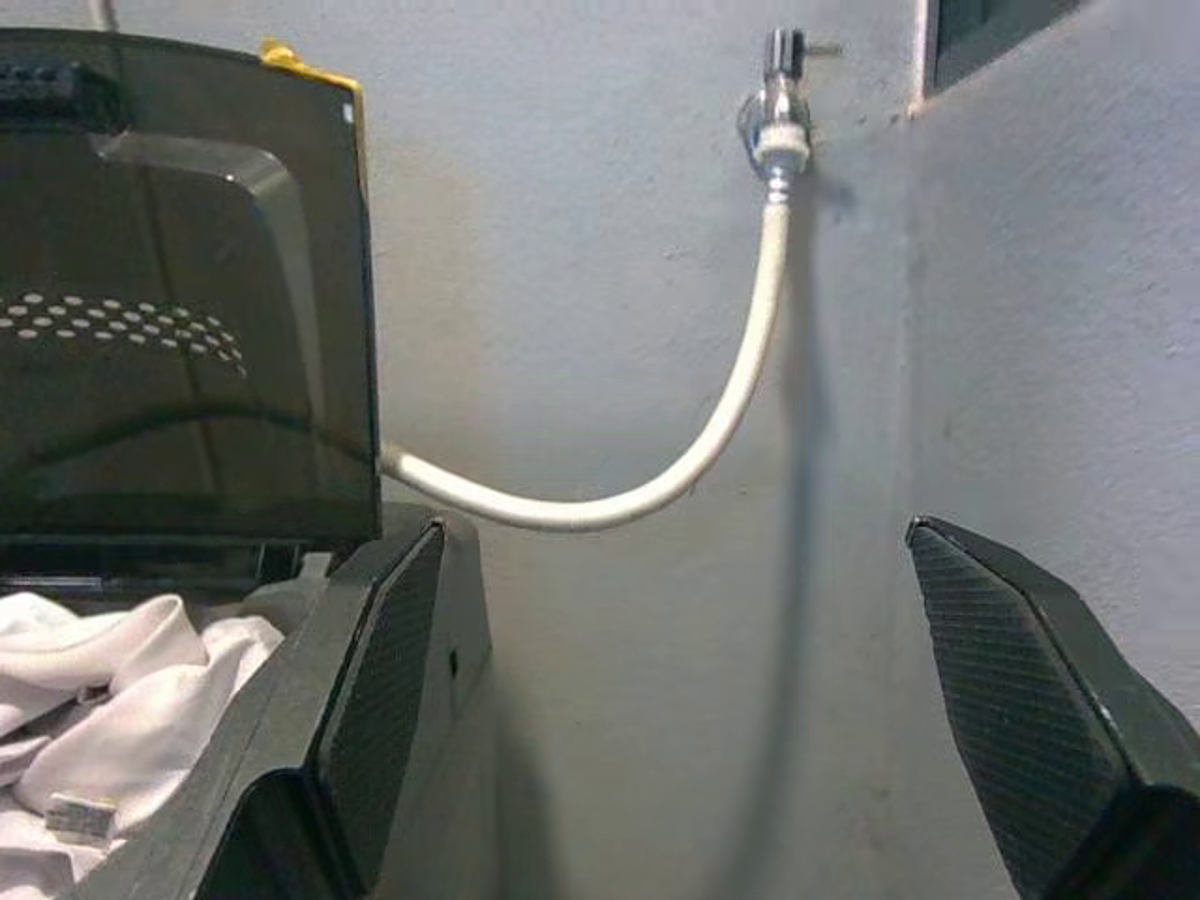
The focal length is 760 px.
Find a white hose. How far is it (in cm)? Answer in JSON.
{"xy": [443, 486], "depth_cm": 44.3}
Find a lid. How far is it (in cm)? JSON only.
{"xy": [190, 355], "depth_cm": 42.7}
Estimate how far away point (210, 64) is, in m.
0.392
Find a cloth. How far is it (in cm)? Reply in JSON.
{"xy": [115, 698], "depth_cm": 31.8}
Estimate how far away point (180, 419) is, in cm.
43.7
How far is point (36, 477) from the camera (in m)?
0.454
